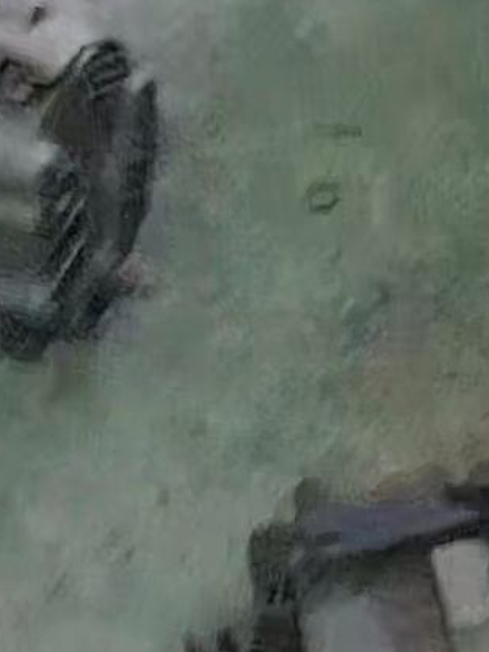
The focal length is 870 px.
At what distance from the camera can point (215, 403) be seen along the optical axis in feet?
1.971

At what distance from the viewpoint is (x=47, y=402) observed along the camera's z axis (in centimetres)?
59.9

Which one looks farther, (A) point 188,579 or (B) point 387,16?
(B) point 387,16

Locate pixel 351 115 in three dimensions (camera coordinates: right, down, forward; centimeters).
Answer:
(8.1, -15.6, 68.7)

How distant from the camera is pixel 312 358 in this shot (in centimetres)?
61.7

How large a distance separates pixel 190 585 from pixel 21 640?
0.116 metres

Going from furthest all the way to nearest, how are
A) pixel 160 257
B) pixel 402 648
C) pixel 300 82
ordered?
pixel 300 82 > pixel 160 257 > pixel 402 648

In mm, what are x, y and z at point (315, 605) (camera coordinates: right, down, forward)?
(33, 129, 389)

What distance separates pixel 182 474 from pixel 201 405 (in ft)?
0.163

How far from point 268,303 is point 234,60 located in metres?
0.190

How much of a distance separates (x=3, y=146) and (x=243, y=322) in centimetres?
20.7

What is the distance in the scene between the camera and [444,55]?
2.360 feet

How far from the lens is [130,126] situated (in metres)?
0.639

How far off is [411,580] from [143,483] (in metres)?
0.241

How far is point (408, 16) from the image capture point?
0.738 m

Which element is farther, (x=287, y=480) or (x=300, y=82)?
(x=300, y=82)

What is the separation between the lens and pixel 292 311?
0.629 metres

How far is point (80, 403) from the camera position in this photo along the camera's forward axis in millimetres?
599

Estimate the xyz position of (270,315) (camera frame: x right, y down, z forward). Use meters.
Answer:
(0.018, -0.006, 0.627)

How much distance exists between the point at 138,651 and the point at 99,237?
28.1 centimetres

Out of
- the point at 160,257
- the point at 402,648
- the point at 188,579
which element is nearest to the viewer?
the point at 402,648

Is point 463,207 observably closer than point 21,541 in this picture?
No

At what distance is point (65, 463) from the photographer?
1.930 ft
